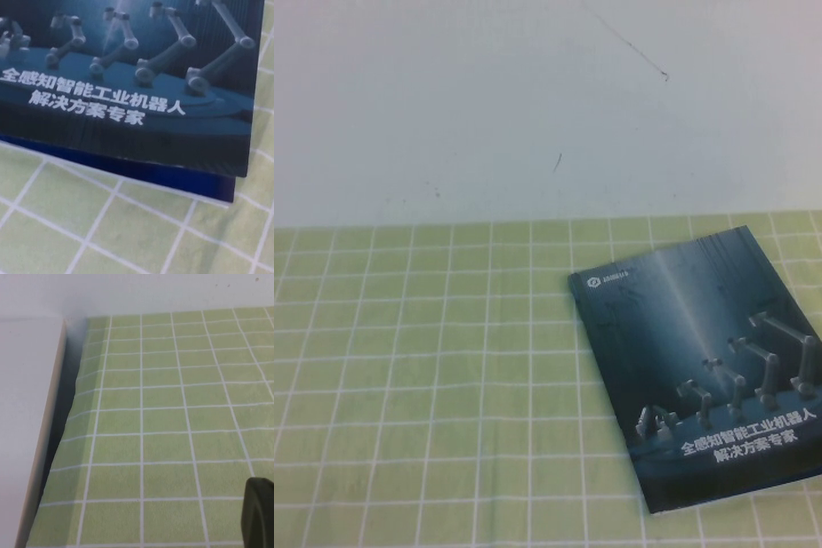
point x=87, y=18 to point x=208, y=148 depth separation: 5.6cm
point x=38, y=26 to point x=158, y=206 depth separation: 5.9cm
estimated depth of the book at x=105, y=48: 39.5cm
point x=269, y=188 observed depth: 36.8cm
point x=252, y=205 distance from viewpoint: 35.6cm
